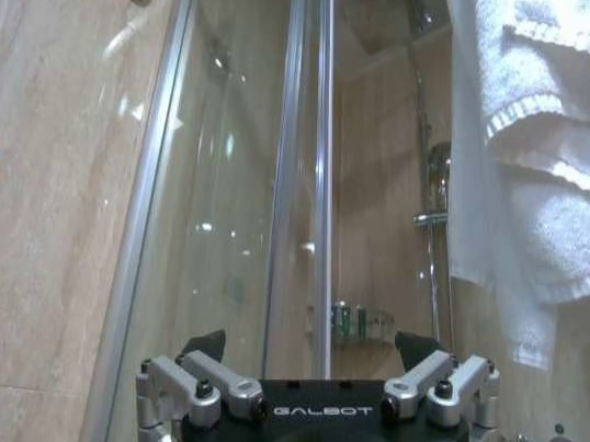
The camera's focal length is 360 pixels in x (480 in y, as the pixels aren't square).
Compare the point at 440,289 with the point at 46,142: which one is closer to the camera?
the point at 46,142
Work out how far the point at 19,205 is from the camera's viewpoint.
59.0 centimetres
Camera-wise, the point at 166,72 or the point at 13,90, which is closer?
the point at 13,90
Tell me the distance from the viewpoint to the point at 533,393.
94.0 centimetres
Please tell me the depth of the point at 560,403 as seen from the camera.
90.1 centimetres
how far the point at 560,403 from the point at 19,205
123.0 centimetres
